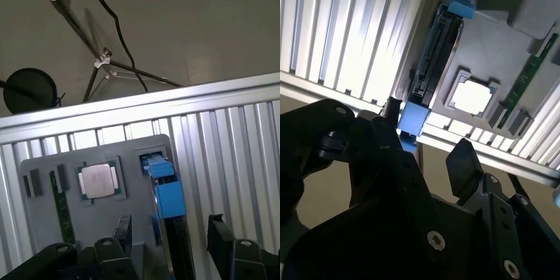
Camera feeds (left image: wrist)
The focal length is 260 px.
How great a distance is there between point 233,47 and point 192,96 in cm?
95.7

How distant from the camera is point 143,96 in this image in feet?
1.17

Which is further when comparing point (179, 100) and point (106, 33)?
point (106, 33)

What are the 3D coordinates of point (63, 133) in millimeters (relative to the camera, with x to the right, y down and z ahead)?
(-106, -9, 357)

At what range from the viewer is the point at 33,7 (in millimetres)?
1211

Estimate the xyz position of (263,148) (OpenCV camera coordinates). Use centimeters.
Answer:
(17.6, 1.3, 35.3)

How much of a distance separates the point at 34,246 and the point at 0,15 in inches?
48.97

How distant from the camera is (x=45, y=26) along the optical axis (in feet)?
3.95

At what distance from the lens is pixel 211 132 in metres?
0.35

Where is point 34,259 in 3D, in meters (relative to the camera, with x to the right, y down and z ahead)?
(-0.042, 0.047, 0.100)

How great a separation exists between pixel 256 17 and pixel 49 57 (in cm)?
98.4

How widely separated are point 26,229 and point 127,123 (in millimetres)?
203

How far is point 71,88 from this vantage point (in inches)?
46.28

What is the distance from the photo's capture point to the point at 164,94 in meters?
0.35

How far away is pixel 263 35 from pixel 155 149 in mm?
1109

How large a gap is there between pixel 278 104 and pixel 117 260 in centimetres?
34.3

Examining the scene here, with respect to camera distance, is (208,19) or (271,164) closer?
(271,164)

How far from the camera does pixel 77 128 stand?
0.36 meters

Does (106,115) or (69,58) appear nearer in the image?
(106,115)

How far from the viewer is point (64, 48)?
1.19 meters

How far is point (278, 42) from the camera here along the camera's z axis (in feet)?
3.79
